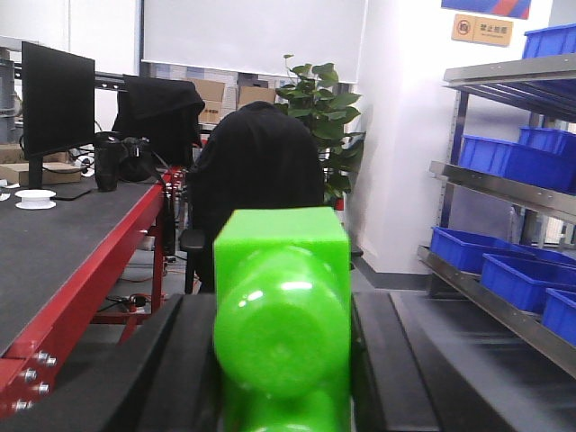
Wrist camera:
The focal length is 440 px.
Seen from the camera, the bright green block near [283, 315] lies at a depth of 0.081 metres.
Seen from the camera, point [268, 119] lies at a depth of 1.812 metres.
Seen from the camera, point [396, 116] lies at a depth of 2.687 metres.
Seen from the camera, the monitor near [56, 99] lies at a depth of 1.345 metres.
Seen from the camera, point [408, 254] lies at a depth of 2.819 metres.
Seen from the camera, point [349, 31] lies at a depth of 3.360 metres.
